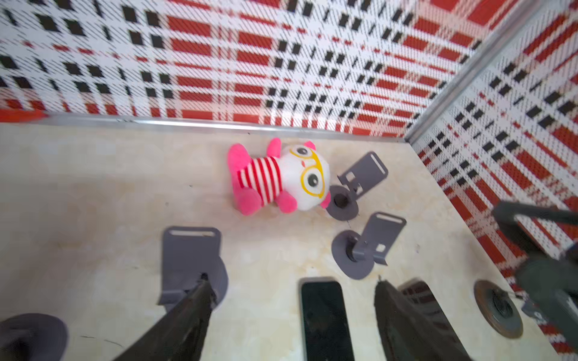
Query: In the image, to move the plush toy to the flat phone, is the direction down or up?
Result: down
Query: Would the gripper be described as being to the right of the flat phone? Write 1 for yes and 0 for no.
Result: 0
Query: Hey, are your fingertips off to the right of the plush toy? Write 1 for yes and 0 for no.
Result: 1
